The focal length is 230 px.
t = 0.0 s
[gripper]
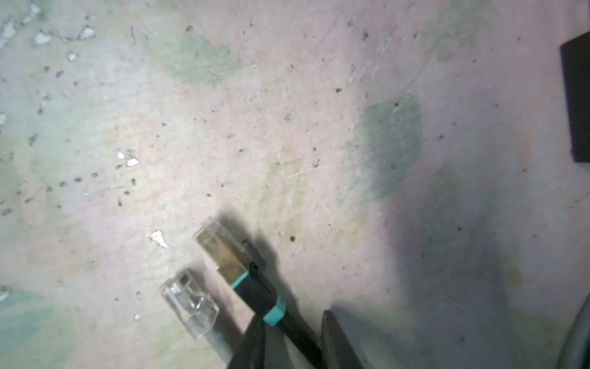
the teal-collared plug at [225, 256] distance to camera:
8.5 centimeters
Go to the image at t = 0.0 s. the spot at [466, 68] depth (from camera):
10.2 centimeters
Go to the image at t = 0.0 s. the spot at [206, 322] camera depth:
8.9 centimeters
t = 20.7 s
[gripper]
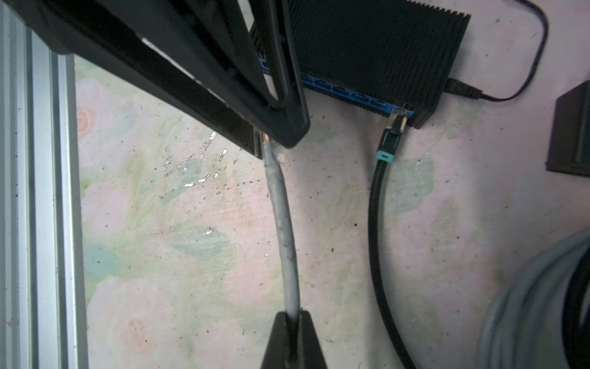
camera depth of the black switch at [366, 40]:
16.5 centimeters
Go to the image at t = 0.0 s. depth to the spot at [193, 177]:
9.3 centimeters
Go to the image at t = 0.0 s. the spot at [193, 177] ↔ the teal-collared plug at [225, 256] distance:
3.2 centimeters
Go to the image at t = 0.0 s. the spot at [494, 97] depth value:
10.4 centimeters
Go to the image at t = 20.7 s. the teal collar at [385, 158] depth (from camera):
16.4 centimeters
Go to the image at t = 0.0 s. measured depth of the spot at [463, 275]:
10.5 centimeters
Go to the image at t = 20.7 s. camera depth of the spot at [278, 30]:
8.3 centimeters
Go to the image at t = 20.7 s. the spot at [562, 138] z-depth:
15.5 centimeters
